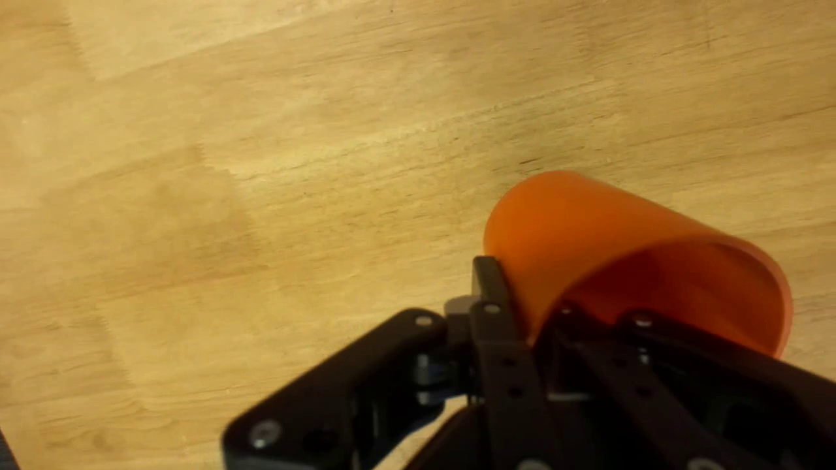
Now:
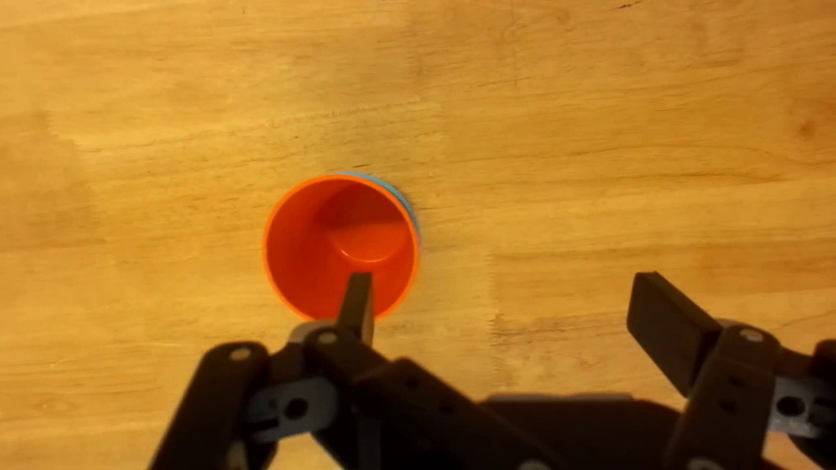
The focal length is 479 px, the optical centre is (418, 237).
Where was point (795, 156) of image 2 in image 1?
out of view
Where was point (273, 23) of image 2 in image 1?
[424, 18]
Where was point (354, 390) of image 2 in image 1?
on the gripper
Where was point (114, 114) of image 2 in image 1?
[266, 138]
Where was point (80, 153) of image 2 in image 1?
[235, 181]
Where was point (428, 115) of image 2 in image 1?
[603, 95]
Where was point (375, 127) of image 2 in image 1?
[544, 117]
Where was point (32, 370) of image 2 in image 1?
[209, 396]
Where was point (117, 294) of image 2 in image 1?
[283, 317]
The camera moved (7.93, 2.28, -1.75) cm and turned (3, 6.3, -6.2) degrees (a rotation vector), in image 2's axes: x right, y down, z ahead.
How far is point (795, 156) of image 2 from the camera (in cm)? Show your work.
In image 1: out of view, so can't triangulate
Depth by eye ≈ 30.5 cm
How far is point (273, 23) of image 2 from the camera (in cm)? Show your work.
In image 1: (424, 18)
Lens distortion: small
With the camera's turn undone = (424, 18) rotated by (-3, -6.3, 6.2) degrees = (394, 46)
Parallax in x = 394 - 273 = 121 px
Pixels from centre = 394 - 418 = -24 px
Depth = (focal length · move right - pixels from centre · move ahead) / parallax = (479 · 7.93 - (-24) · (-1.75)) / 121 = (3798.47 - 42) / 121 = 3756.47 / 121 = 31.0 cm
